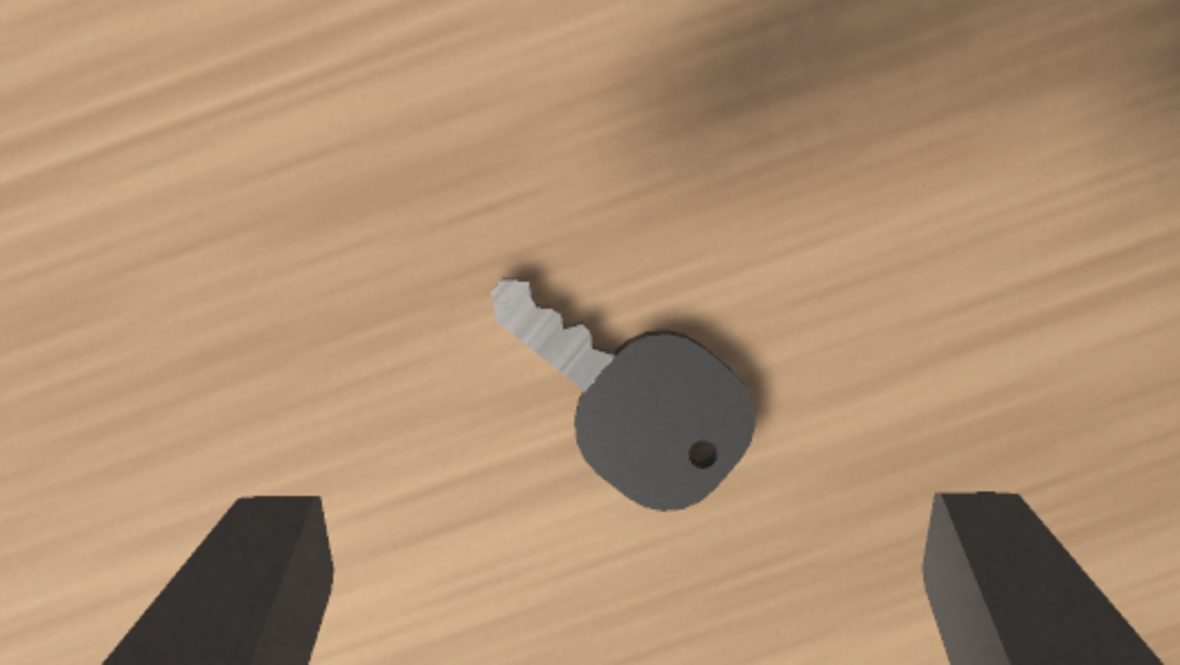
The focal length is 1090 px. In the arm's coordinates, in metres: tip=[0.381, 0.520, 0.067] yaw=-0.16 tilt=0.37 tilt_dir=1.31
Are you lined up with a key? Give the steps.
Key: pixel (640, 402)
Going straight down, the gripper lands at: (609, 395)
Gap right in the image ≈ 0.005 m
Gap up in the image ≈ -0.001 m
Image right, in the arm's axes = (cos(yaw), sin(yaw)) = (cos(-0.16), sin(-0.16)) = (0.987, -0.159)
Image up, in the arm's axes = (-sin(yaw), cos(yaw)) = (0.159, 0.987)
Move = gap right · image right + gap up · image up = 0.005 · (0.987, -0.159) + (-0.001) · (0.159, 0.987) = (0.005, -0.002) m
Target = tip + move = (0.381, 0.520) + (0.005, -0.002) = (0.386, 0.518) m
Length of the move = √(0.005² + (-0.002)²) = 0.005 m
Lined up (within 0.02 m)? 0.005 < 0.02, so yes
